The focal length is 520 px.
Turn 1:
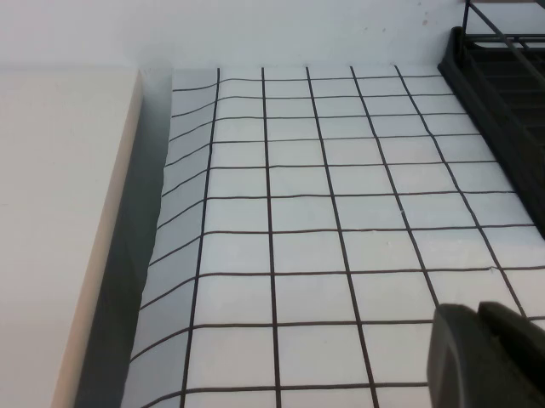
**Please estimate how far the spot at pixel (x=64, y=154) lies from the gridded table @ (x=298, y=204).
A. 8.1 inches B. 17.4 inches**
A

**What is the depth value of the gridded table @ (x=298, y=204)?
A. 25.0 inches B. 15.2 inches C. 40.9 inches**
B

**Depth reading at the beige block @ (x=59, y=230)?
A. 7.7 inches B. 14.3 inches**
B

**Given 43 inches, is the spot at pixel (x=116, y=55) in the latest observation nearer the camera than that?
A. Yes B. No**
A

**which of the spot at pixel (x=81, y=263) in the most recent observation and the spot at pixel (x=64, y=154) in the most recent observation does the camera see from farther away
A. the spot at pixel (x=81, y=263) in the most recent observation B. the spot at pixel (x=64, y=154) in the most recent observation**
B

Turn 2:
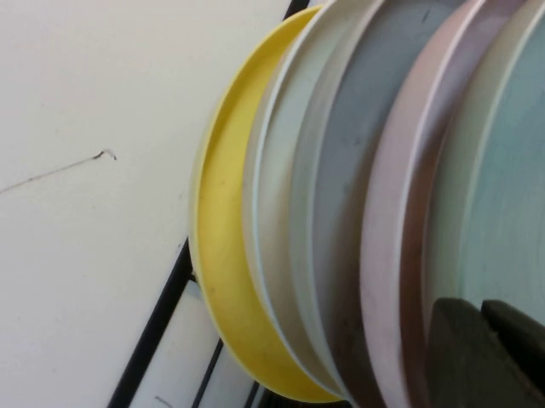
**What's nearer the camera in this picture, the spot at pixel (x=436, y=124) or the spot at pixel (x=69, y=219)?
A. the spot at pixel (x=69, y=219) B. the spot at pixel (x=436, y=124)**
B

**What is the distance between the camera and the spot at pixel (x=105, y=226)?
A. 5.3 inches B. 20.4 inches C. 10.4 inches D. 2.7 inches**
C

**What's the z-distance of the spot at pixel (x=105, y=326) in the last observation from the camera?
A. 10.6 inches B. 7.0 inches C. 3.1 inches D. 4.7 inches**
A

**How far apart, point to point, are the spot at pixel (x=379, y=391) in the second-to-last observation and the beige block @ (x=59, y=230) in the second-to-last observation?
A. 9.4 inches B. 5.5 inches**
A

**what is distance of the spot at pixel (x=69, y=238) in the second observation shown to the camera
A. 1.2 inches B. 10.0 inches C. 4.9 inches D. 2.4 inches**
B

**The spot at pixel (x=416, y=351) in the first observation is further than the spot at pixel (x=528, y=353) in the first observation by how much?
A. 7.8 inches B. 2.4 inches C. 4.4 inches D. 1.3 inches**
A

